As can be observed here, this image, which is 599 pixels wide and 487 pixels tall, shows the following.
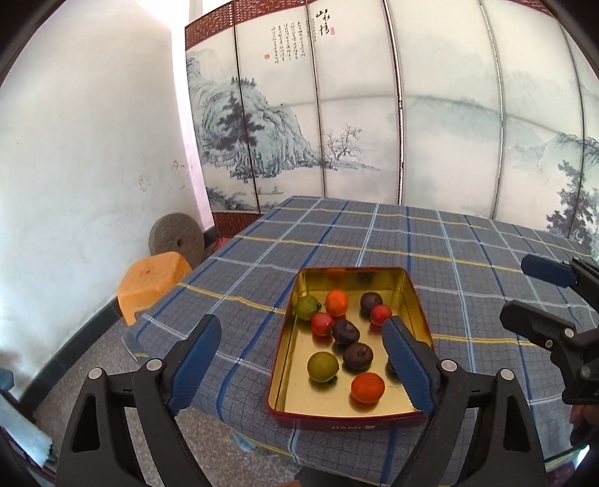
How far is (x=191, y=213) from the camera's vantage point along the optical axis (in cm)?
171.3

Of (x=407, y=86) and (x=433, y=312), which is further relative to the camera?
(x=407, y=86)

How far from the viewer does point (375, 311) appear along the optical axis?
11.85 inches

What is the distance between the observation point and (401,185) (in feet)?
3.13

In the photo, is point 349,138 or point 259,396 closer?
point 259,396

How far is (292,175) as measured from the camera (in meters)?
1.37

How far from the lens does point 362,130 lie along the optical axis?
976 millimetres

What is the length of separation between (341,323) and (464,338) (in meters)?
0.19

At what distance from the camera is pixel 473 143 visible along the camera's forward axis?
702 millimetres

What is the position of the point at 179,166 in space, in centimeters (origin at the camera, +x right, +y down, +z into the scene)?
(-93.5, -67.5, 150.9)

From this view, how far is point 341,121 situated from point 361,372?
1.14 meters

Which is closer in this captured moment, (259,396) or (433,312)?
(259,396)

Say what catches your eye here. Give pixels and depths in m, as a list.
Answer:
- blue-grey plaid tablecloth [374, 239]: 0.526 m
- round grey millstone [175, 239]: 1.501 m
- folding screen [374, 112]: 0.880 m
- red tin tray [347, 421]: 0.162 m
- orange plastic stool [149, 282]: 0.731 m

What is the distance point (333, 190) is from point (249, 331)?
110.1 cm

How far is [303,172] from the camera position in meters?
1.33

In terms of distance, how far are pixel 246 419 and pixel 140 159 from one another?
1646mm

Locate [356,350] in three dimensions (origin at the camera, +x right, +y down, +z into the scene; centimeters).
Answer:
(6.8, 11.6, 25.5)

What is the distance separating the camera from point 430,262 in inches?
16.69
